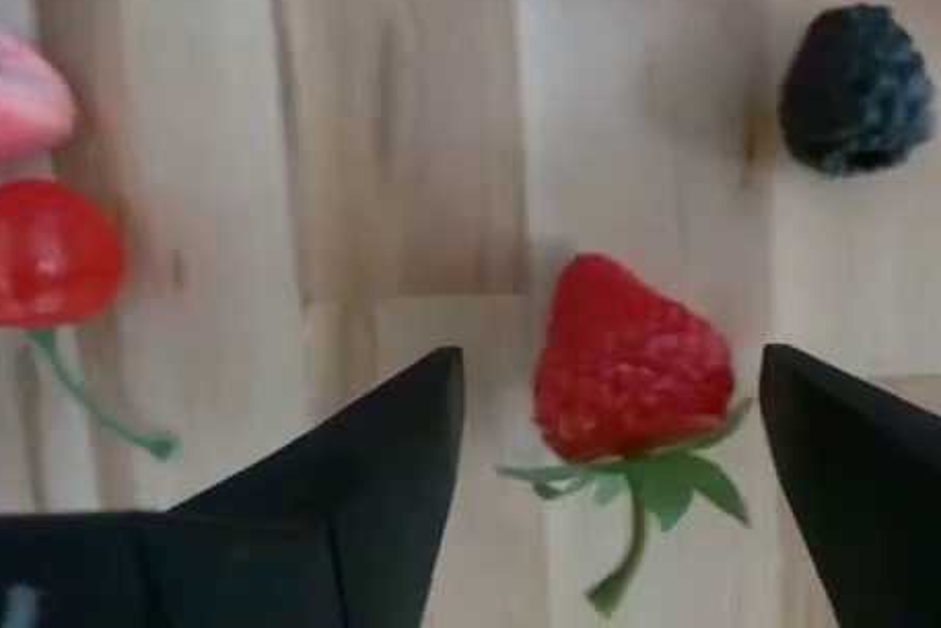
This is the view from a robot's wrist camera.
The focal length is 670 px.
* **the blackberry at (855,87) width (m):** 0.022
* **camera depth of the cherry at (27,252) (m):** 0.106
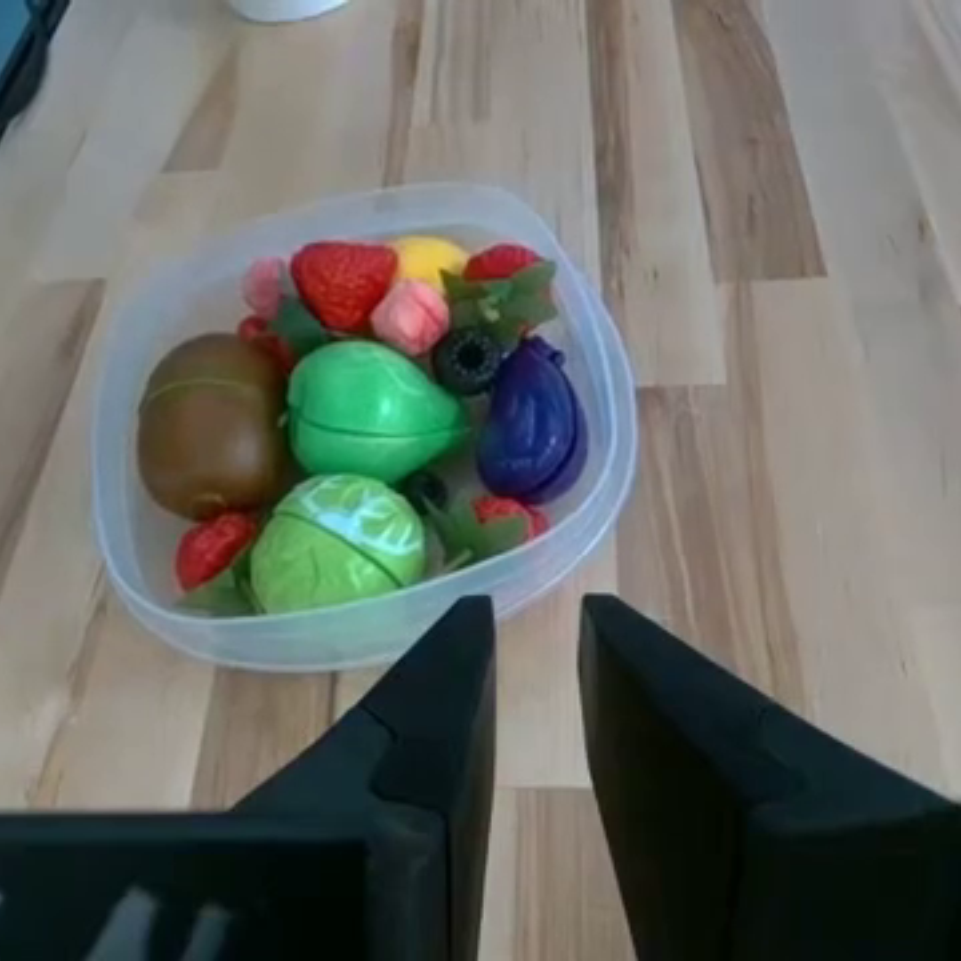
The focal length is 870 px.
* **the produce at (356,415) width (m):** 0.058
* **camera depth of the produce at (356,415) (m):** 0.271
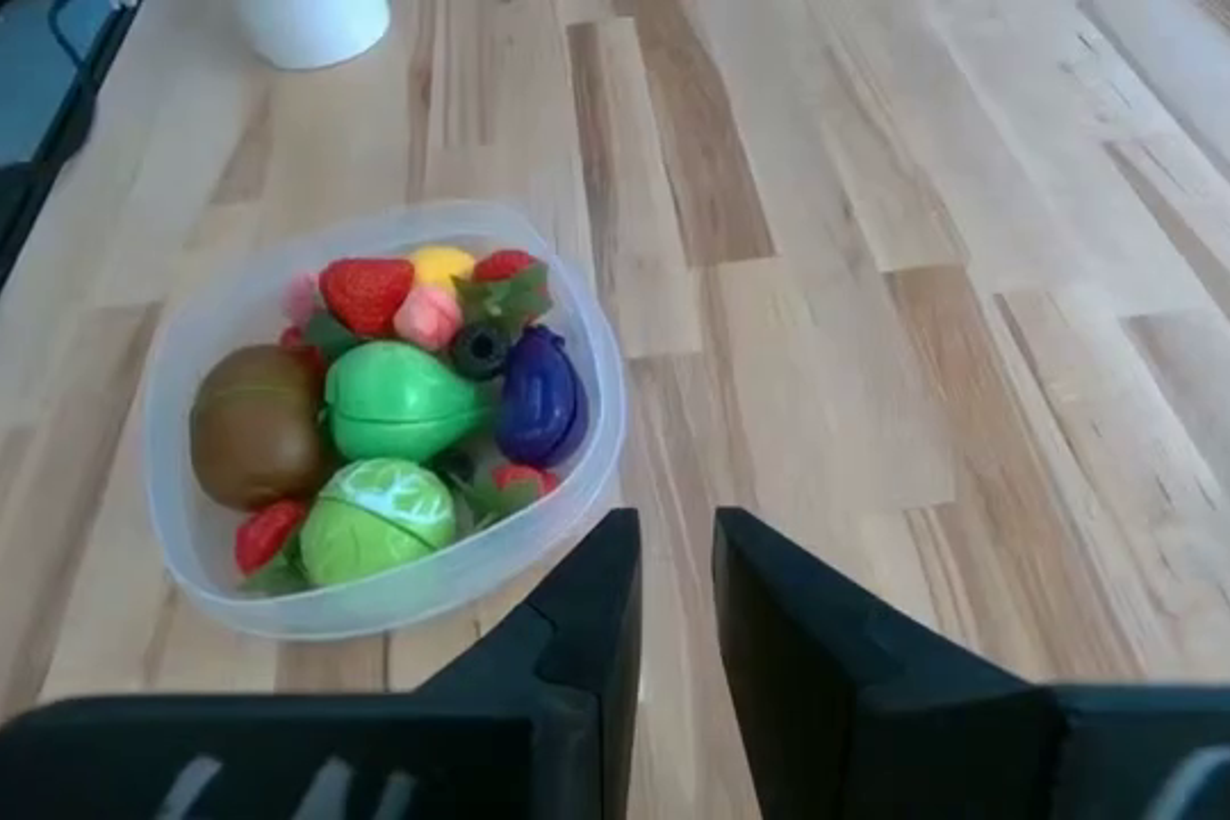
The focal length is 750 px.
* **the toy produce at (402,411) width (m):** 0.060
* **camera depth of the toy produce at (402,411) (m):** 0.271
